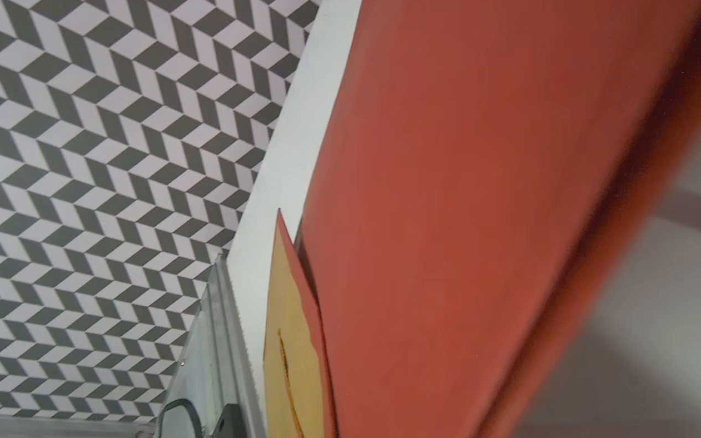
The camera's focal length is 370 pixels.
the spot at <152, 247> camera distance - 0.413 metres.
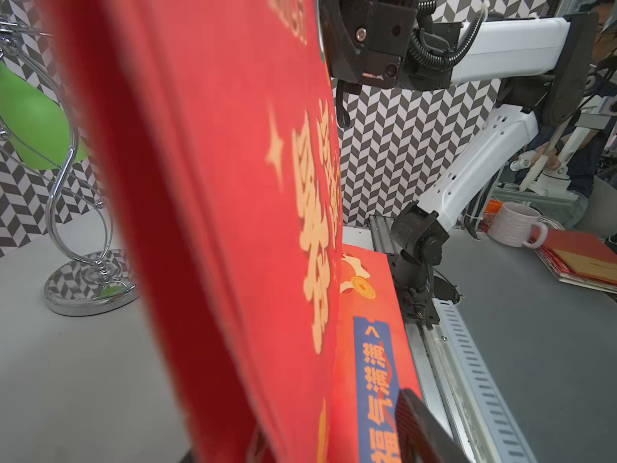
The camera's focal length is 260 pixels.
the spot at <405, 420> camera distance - 0.079 metres.
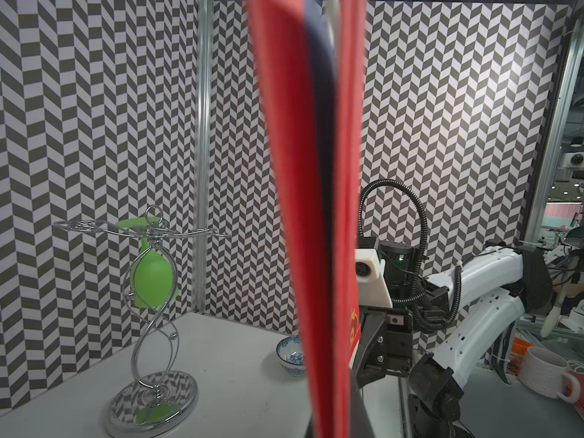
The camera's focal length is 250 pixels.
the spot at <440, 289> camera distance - 0.353 metres.
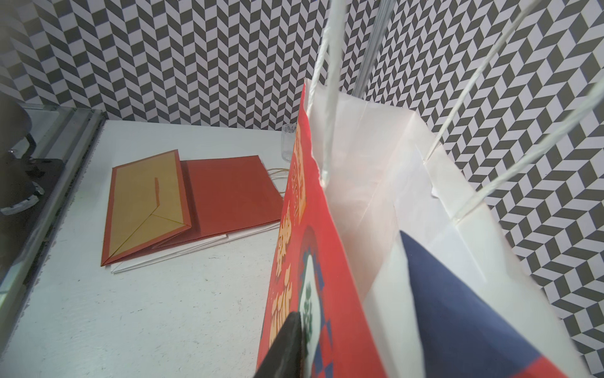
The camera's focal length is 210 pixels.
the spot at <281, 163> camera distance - 0.580 metres.
